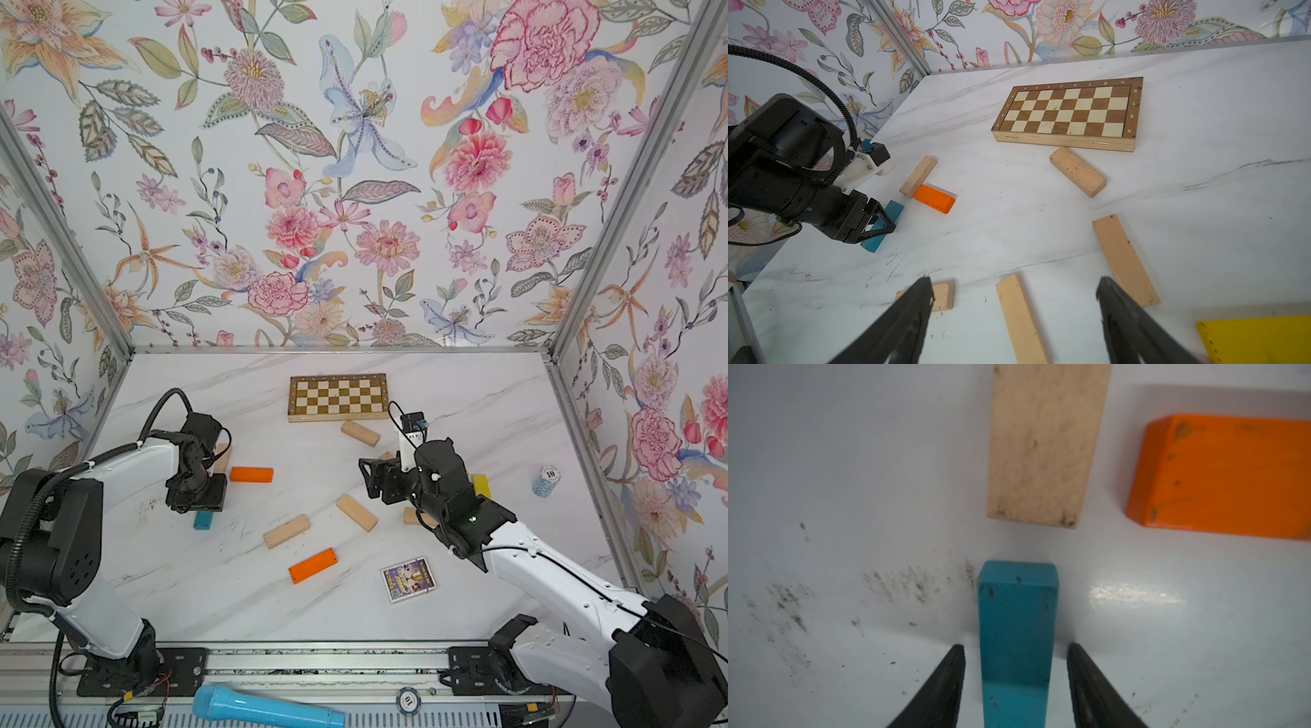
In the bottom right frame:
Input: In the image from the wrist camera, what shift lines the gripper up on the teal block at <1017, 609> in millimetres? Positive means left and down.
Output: +0, -34
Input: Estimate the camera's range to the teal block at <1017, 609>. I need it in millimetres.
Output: 74
